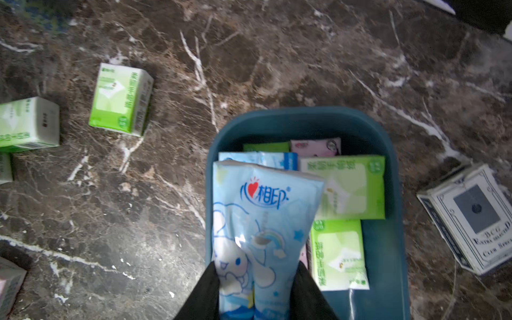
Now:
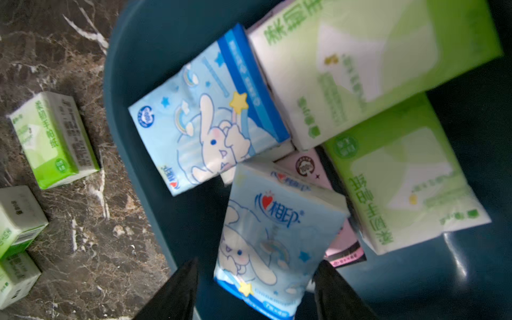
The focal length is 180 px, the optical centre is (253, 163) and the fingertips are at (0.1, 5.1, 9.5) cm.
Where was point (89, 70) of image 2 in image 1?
[177, 73]
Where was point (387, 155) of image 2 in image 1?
[336, 237]
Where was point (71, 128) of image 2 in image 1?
[142, 100]
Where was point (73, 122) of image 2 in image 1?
[145, 96]
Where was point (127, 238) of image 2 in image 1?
[129, 196]
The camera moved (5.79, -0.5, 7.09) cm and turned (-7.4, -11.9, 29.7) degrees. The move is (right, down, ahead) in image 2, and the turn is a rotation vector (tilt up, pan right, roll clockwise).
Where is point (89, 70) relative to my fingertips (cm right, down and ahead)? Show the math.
Same point in image 1: (177, 73)
Lens distortion: small
Corrected for the turn = (177, 73) rotated by (7.4, 11.9, -29.7) degrees = (175, 93)
Parallax in x = 175 - 89 = 86 px
Pixels from centre = 175 - 253 = -78 px
Depth = (focal length · move right - pixels from centre · move ahead) / parallax = (180 · 5.79 - (-78) · 7.09) / 86 = (1042.2 - (-553.02)) / 86 = 1595.22 / 86 = 18.5 cm
Right of the camera ≈ -16.9 cm
Down from the camera ≈ -9.0 cm
Offset = (right, down, depth) - fingertips = (-16.9, -9.0, 18.5) - (0.1, 5.1, 9.5) = (-17.0, -14.1, 9.0) cm
Would the fingertips close on that exact spot? no
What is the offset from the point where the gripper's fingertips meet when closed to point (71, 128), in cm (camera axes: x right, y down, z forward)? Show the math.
Same point in image 1: (142, 100)
Lens distortion: small
Corrected for the turn = (142, 100) rotated by (7.4, 11.9, -29.7) degrees = (164, 133)
Parallax in x = 164 - 71 = 93 px
Pixels from centre = 164 - 253 = -89 px
Depth = (focal length · move right - pixels from centre · move ahead) / parallax = (180 · 5.79 - (-89) · 7.09) / 93 = (1042.2 - (-631.01)) / 93 = 1673.21 / 93 = 18.0 cm
Right of the camera ≈ -18.3 cm
Down from the camera ≈ -3.3 cm
Offset = (right, down, depth) - fingertips = (-18.3, -3.3, 18.0) - (0.1, 5.1, 9.5) = (-18.4, -8.4, 8.5) cm
Would the fingertips close on that exact spot? no
